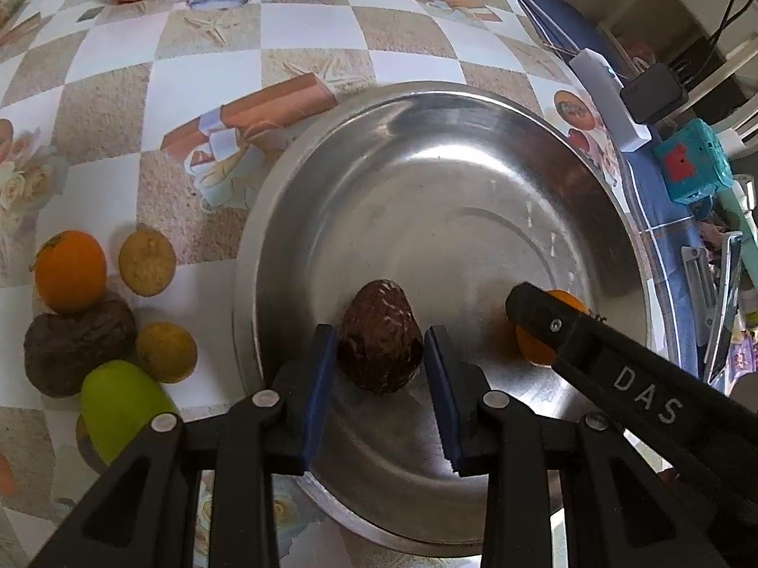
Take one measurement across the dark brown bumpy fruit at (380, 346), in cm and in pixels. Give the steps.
Real size ≈ 4.6 cm
Opposite edges: (376, 393), (387, 279)
Size in the image = sqrt((387 - 376)^2 + (393 - 279)^2) = 115 px
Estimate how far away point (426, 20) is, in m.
0.223
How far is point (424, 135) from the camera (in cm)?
17.5
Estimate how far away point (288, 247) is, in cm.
13.0
